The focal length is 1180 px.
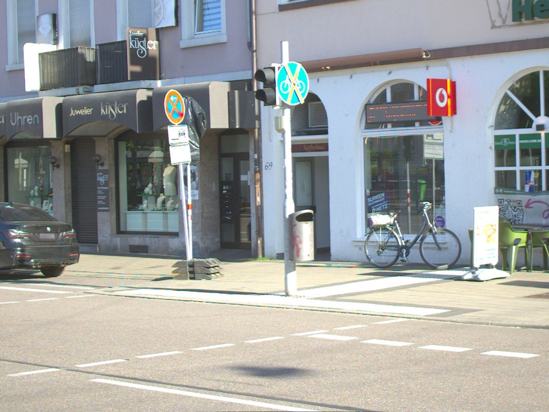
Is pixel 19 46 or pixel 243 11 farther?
pixel 19 46

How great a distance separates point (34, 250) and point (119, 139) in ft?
22.3

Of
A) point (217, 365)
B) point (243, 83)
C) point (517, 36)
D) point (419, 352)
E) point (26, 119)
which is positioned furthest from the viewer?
point (26, 119)

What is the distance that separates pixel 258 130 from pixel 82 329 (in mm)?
12140

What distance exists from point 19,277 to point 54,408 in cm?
1259

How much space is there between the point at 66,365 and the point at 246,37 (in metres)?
15.4

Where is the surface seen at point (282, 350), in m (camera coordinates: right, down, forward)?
(0.07, 1.32, 10.86)

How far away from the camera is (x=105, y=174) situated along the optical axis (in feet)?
93.8

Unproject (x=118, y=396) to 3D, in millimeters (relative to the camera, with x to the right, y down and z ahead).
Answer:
(-1129, 1375, 8556)

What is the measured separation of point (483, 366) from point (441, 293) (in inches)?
240

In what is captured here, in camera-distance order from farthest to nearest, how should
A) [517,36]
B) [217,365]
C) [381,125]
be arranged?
[381,125] > [517,36] > [217,365]

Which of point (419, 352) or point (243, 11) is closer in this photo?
point (419, 352)

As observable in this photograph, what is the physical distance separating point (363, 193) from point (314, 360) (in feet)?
41.3

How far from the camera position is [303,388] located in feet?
28.9

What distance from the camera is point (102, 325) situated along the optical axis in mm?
13162

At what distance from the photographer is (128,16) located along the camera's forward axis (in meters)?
27.3

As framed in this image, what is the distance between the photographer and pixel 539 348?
35.7 feet

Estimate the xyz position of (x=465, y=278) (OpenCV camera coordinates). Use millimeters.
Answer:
(2860, 1087, 17627)

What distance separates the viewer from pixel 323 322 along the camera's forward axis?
42.8 feet

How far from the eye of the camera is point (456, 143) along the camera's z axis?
21.1m

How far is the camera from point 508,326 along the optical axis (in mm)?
12471

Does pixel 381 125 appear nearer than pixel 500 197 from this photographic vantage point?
No

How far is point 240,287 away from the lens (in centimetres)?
1732
